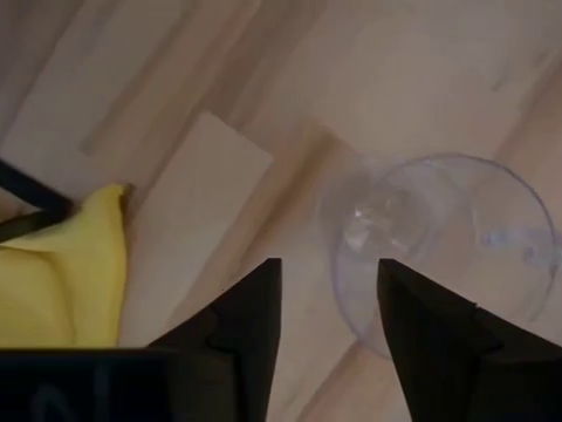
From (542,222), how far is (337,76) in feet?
0.464

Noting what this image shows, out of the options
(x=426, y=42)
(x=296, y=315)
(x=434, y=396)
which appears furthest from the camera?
(x=296, y=315)

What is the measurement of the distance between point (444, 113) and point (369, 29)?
5.7cm

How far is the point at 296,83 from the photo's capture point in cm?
19.1

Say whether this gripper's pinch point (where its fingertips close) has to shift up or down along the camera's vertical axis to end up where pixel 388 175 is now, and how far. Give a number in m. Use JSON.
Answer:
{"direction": "up", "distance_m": 0.039}

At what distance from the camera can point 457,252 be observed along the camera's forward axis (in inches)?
8.22

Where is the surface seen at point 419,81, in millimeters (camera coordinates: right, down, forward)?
(71, -66, 190)

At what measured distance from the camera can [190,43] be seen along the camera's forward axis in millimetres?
187

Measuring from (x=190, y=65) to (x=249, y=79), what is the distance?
3.0 cm

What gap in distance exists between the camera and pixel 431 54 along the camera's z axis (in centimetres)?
18.8

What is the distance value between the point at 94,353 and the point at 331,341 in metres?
0.196

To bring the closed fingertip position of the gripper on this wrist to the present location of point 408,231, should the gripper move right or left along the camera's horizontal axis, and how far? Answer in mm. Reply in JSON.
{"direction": "right", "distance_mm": 54}

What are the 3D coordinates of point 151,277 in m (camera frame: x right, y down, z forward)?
(-0.070, 0.036, 0.208)

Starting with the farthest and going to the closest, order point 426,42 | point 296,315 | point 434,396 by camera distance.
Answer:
1. point 296,315
2. point 426,42
3. point 434,396

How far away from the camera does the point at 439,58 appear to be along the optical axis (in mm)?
188

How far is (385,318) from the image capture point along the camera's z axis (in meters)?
0.096

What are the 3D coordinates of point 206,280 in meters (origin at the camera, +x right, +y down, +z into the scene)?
(-0.040, 0.038, 0.209)

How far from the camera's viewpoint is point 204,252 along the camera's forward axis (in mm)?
207

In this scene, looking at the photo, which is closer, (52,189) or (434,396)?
(434,396)

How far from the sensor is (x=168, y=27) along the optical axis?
0.609ft

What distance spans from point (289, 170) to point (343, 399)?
0.142 m

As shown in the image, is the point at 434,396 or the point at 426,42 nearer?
the point at 434,396

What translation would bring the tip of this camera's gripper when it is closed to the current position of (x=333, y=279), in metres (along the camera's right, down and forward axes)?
(0.013, 0.018, 0.102)

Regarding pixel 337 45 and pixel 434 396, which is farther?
pixel 337 45

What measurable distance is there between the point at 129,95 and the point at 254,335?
0.531ft

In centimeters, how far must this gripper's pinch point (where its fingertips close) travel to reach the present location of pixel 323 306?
11.1

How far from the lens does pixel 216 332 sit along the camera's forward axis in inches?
2.56
